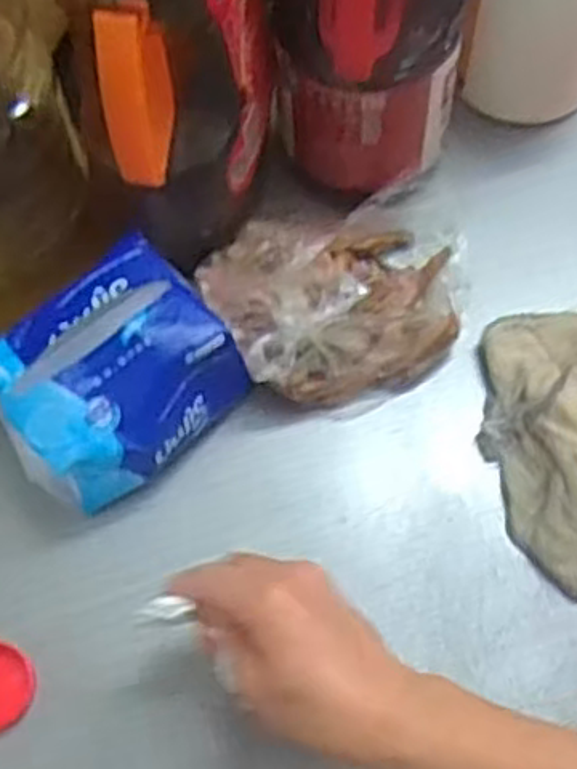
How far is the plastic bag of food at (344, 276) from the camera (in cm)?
58.0
